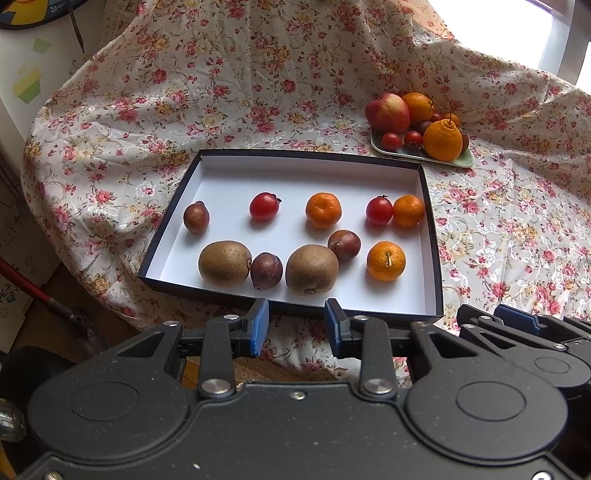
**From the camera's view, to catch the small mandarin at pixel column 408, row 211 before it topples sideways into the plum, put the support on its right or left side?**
Left.

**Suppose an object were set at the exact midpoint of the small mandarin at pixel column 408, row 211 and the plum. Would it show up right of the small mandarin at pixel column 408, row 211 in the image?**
No.

